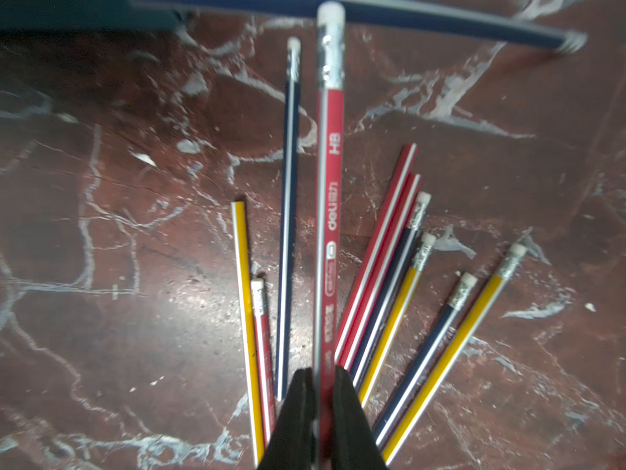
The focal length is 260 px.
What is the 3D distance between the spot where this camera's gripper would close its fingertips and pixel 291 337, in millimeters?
69

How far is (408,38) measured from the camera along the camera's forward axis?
0.442 feet

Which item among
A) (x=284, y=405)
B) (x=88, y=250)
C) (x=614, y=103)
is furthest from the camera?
(x=88, y=250)

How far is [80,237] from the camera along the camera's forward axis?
0.164m

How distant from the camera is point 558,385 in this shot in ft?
0.499

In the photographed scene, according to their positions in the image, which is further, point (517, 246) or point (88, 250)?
point (88, 250)

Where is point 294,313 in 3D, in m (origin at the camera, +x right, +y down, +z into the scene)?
(-0.011, 0.044, 0.160)

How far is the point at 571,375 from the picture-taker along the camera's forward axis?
0.494ft

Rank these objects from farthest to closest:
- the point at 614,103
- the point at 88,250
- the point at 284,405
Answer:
the point at 88,250 → the point at 614,103 → the point at 284,405

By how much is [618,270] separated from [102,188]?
0.973 feet

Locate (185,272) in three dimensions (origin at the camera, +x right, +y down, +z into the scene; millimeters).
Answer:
(-77, 21, 162)

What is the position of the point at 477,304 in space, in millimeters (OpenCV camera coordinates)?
(93, 37, 147)

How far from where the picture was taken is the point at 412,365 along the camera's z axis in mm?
156

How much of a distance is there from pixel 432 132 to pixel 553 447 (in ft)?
0.622

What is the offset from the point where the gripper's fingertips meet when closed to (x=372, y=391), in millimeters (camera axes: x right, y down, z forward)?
(33, 39, 65)

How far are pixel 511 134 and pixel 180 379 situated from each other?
23.6 centimetres

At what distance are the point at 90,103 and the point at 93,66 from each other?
1.9 cm

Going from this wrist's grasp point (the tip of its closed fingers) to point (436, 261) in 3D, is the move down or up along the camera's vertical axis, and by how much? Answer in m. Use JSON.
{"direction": "up", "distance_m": 0.036}

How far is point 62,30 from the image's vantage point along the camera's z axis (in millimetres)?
148

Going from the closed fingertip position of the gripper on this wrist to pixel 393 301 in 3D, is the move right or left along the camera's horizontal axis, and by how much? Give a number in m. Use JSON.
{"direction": "right", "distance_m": 0.045}

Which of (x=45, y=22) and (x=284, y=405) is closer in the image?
(x=284, y=405)

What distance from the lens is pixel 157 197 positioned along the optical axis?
15.7cm

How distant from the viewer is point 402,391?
0.157m

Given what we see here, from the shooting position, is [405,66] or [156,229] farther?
[156,229]

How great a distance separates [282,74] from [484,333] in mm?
178

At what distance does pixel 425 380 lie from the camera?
158mm
